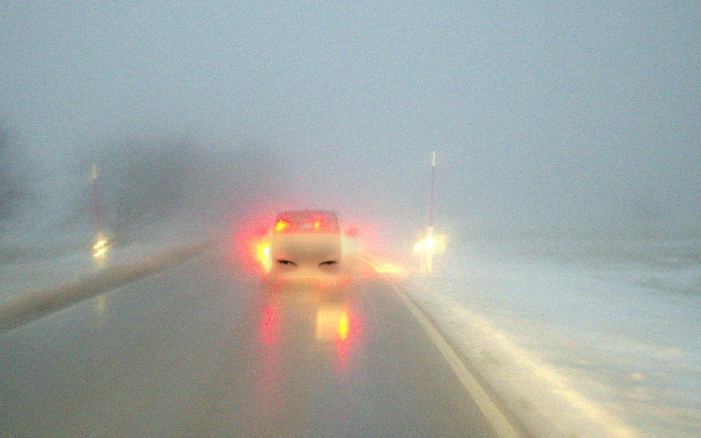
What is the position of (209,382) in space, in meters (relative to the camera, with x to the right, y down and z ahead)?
(-1.13, 1.36, 10.22)

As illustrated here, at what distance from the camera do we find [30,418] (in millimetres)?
8612

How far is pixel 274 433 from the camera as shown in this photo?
26.4 feet

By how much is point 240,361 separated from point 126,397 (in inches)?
85.0

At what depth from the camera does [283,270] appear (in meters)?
21.7

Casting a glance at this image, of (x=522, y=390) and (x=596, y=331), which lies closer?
(x=522, y=390)

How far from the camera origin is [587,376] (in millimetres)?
10445

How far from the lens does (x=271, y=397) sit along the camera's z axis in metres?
9.46

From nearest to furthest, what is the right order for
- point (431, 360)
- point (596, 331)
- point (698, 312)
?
1. point (431, 360)
2. point (596, 331)
3. point (698, 312)

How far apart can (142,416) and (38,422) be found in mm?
700

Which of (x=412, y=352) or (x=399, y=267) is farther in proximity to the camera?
(x=399, y=267)

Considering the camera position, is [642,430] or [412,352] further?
[412,352]

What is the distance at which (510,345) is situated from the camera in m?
13.0

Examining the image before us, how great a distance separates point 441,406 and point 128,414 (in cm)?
230

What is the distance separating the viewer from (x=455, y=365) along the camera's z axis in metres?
11.8

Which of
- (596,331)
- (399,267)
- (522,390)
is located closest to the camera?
(522,390)

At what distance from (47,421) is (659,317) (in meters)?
10.4

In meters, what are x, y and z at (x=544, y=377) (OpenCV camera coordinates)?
(1.68, 1.38, 10.67)

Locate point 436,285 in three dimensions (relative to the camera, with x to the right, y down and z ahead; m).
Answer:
(1.53, 1.23, 21.77)

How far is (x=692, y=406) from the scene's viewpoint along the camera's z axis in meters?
9.19

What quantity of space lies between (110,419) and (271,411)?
1.12 m

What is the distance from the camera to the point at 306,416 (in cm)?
876

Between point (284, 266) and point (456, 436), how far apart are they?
13.7 meters
